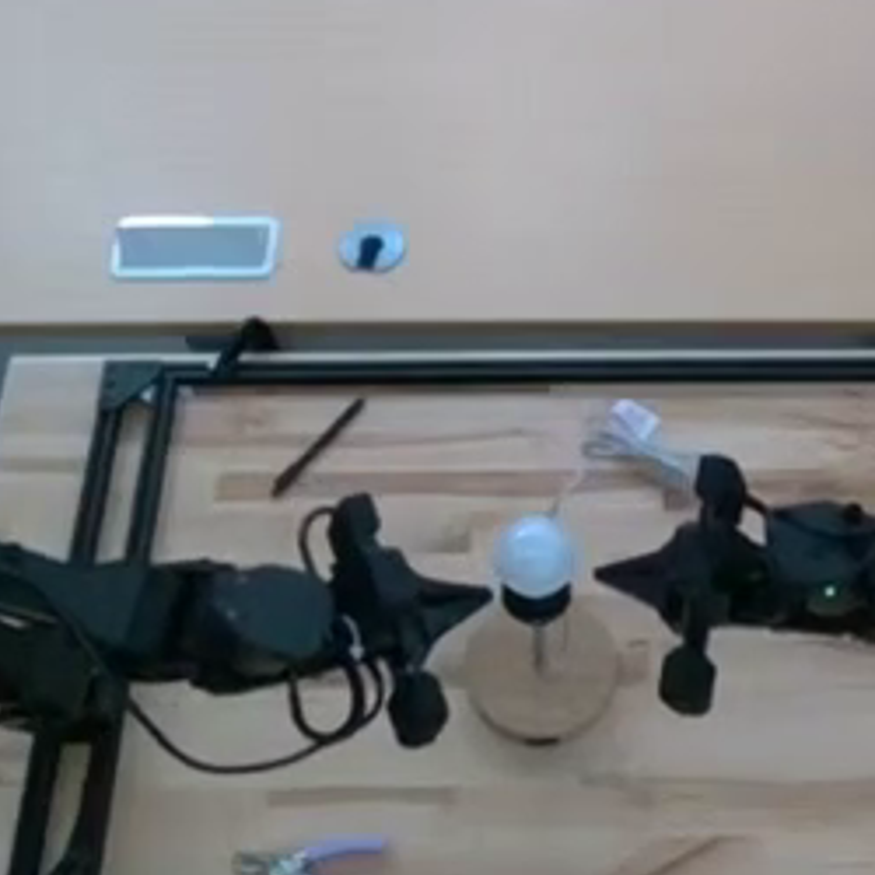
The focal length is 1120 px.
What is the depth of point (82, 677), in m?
0.932
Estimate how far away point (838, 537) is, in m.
0.704
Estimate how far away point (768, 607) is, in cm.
77.6
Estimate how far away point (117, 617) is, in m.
0.726
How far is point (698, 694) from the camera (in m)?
0.783
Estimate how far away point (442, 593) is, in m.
0.834
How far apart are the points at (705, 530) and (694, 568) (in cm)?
2.8
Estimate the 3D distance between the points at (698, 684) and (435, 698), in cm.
18.3
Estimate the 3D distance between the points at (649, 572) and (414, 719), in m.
0.209
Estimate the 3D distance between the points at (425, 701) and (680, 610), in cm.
19.6
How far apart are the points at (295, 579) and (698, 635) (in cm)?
29.3
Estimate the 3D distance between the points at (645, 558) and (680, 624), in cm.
5.8
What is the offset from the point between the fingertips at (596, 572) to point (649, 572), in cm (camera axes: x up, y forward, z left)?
0.1, -1.7, -3.9
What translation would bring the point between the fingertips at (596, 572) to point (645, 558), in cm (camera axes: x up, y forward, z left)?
1.1, -2.4, -3.6
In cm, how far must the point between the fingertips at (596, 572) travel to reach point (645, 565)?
4.4
